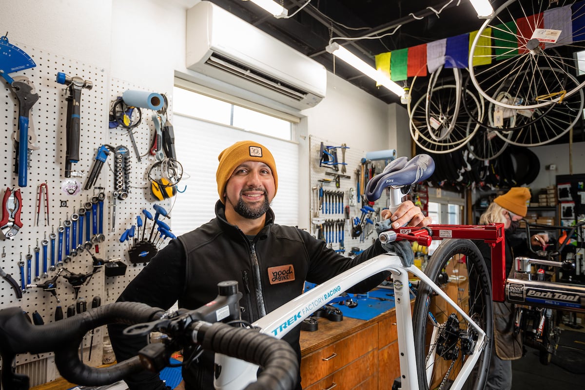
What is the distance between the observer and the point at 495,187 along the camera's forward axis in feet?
24.5

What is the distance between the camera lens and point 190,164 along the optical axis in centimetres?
248

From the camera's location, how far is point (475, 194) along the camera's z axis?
8484 mm

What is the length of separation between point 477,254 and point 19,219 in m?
2.21

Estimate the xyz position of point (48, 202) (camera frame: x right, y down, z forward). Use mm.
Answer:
(-1171, 36, 1552)

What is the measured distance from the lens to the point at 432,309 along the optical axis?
279cm

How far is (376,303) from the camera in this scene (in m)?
2.77

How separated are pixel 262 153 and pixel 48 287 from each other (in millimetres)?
1177

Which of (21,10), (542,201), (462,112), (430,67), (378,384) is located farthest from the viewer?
(542,201)

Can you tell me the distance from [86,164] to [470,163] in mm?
6363

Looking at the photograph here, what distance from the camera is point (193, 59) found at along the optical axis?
2242 mm

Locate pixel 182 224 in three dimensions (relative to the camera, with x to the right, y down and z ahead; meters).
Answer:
(-0.82, 0.22, 2.41)

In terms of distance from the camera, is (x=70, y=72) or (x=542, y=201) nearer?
(x=70, y=72)

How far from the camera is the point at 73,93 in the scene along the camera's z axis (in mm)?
1605

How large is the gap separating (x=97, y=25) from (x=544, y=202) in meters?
8.67

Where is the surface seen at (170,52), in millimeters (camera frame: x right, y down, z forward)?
(-825, -967, 2191)

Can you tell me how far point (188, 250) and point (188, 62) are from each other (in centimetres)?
163

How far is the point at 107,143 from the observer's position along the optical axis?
179 cm

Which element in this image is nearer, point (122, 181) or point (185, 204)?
point (122, 181)

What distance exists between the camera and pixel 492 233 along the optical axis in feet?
4.27

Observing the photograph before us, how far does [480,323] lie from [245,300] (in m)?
1.47

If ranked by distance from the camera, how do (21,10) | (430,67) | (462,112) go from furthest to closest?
(462,112) → (430,67) → (21,10)

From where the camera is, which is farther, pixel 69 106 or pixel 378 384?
pixel 378 384
